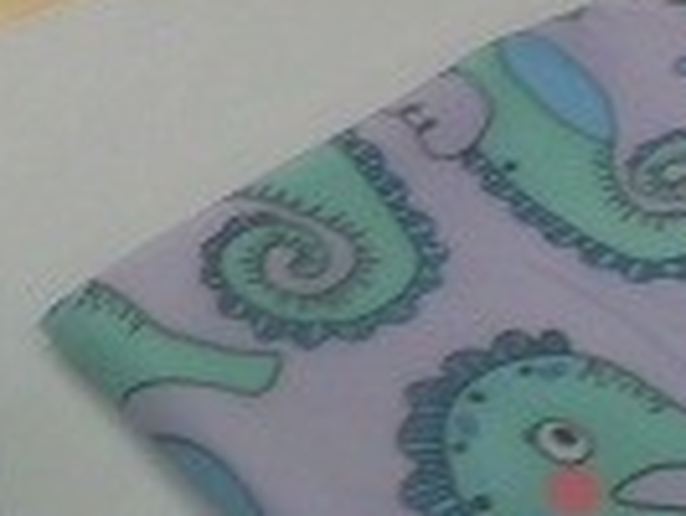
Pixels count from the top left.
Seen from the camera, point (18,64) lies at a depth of 26 cm.
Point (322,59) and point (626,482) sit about 13 cm from each other.
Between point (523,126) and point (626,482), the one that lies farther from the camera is point (523,126).
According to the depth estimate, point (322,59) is 26 cm from the camera.
